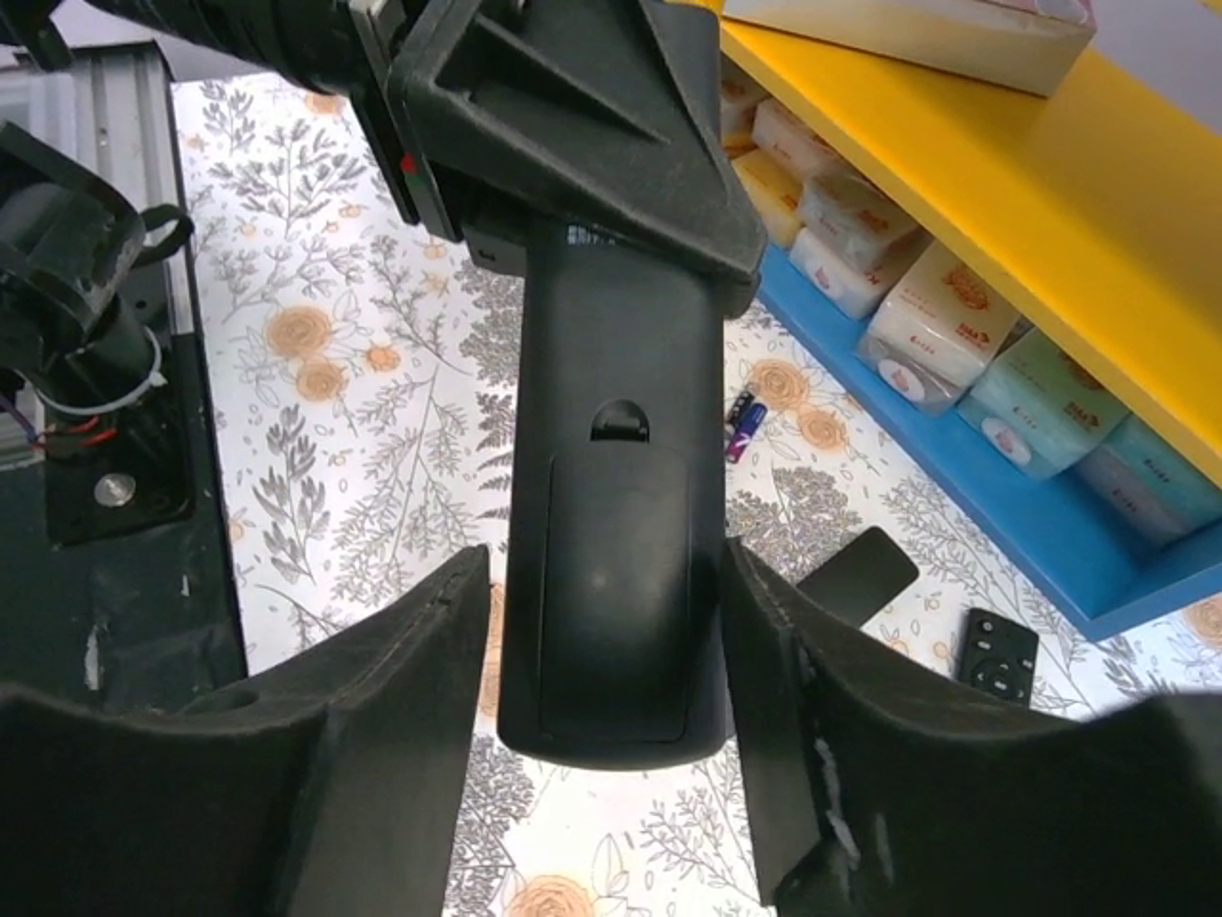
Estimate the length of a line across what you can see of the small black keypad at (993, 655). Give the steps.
True span ≈ 4.0 cm
Opposite edges: (959, 648), (1036, 665)
Span in pixels = √((1036 − 959)² + (665 − 648)²) = 79 px
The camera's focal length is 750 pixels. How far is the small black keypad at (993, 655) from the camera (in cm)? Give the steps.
Distance from the camera = focal length × true span / span in pixels = 750 × 4.0 / 79 = 38.0 cm
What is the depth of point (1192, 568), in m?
0.360
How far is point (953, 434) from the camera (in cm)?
46.3
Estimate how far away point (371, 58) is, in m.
0.156
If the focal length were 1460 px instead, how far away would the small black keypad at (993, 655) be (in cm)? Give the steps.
Distance from the camera = focal length × true span / span in pixels = 1460 × 4.0 / 79 = 73.9 cm
